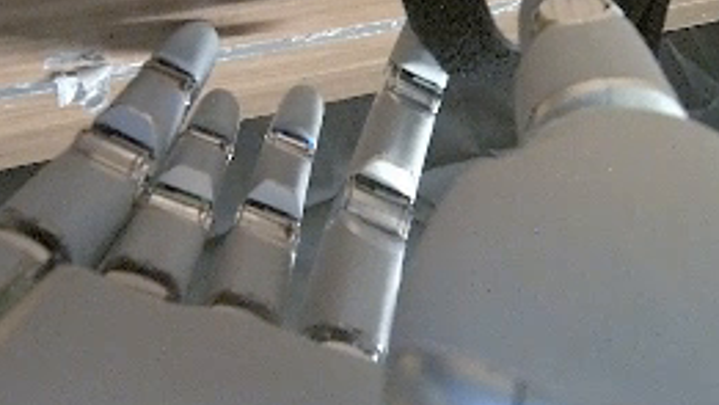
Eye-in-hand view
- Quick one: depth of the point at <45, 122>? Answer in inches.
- Maybe 11.1 inches.
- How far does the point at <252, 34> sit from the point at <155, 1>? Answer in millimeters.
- About 63 millimeters.
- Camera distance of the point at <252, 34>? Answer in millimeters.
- Roughly 207 millimeters from the viewpoint.
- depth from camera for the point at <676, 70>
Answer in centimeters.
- 68.1 centimeters from the camera.
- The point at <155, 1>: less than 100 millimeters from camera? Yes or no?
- No.
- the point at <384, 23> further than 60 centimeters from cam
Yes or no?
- No.
